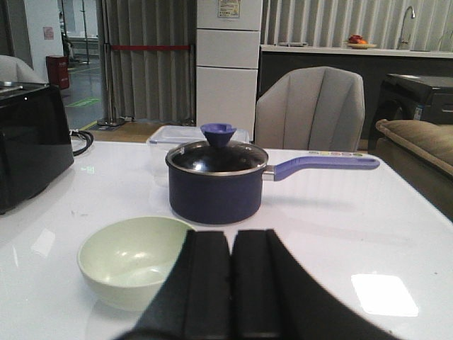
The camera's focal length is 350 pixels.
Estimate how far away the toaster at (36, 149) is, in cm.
64.0
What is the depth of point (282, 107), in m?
1.608
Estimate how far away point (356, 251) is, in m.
0.502
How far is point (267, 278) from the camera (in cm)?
9.1
